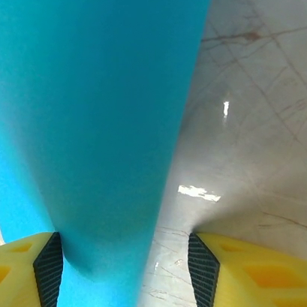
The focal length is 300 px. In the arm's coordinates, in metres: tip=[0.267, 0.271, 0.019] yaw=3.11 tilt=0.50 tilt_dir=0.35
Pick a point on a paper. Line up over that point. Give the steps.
Paper: pixel (73, 104)
Where the gripper would land: (133, 232)
Offset right in the picture ≈ -0.016 m
Offset up in the picture ≈ 0.045 m
Picture right, in the arm's axes = (cos(yaw), sin(yaw)) = (cos(3.11), sin(3.11)) = (-1.000, 0.032)
Picture up, in the arm's axes = (-sin(yaw), cos(yaw)) = (-0.032, -1.000)
Move = offset right × picture right + offset up × picture up = -0.016 × (-1.000, 0.032) + 0.045 × (-0.032, -1.000) = (0.015, -0.046) m
New position = tip + move = (0.267, 0.271) + (0.015, -0.046) = (0.282, 0.225) m
Length of the move = √(0.015² + (-0.046)²) = 0.048 m
Lined up before moving (within 0.02 m)? 0.048 ≥ 0.02, so no
